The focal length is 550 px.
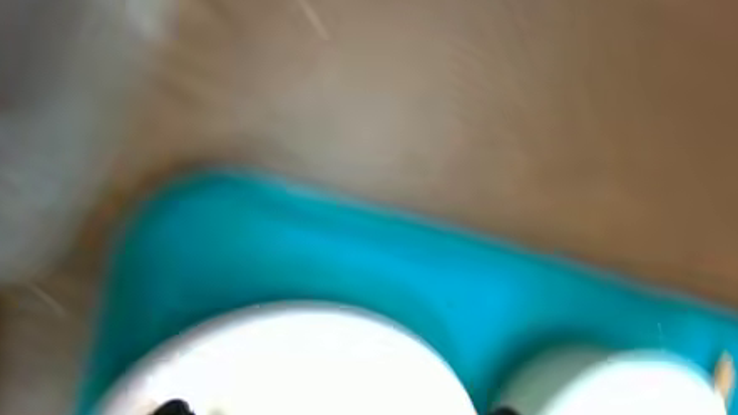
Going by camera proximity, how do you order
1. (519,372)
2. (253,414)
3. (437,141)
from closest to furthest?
(253,414), (437,141), (519,372)

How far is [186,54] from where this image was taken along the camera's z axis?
216mm

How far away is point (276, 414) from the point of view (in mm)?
236

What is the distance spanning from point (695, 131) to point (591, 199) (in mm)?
71

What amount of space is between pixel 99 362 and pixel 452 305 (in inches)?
6.32

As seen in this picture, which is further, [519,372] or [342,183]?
[519,372]

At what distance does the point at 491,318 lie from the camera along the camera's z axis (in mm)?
272

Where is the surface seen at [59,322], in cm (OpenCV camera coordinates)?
(-12.7, 4.7, 21.3)

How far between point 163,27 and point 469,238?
164 millimetres

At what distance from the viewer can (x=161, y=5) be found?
0.21 m

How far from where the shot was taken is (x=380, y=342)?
0.24 metres

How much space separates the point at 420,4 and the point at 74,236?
175mm

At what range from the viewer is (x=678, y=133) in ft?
0.97

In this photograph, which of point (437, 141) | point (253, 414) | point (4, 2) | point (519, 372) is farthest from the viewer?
point (519, 372)

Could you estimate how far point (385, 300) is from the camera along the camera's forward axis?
9.96 inches

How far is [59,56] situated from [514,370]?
0.25 metres

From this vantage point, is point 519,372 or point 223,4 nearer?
point 223,4

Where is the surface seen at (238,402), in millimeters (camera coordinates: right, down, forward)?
(-57, 85, 231)

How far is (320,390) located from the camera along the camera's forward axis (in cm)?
24.2

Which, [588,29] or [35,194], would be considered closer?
[35,194]

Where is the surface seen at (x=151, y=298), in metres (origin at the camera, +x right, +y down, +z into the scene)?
(-0.091, 0.038, 0.221)

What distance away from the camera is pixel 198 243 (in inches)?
8.85

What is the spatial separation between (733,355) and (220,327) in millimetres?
292
